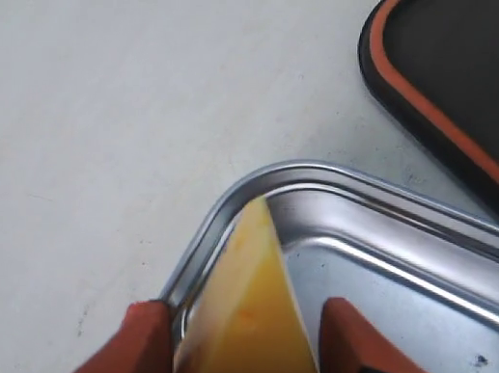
Q1. How far is it from the fingertips to the cheese at (251, 337)? Give it in centimeters.
A1. 2.8 cm

